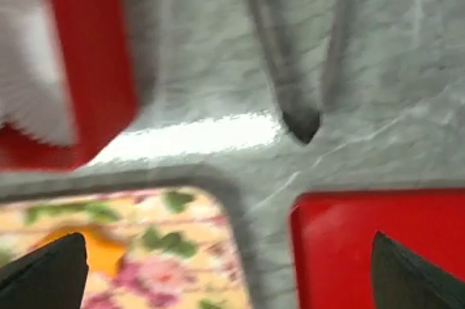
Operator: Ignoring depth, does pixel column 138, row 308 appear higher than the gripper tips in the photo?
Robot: no
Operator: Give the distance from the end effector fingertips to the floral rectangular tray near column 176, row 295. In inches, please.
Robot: 8.0 in
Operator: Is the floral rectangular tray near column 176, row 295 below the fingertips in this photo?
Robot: yes
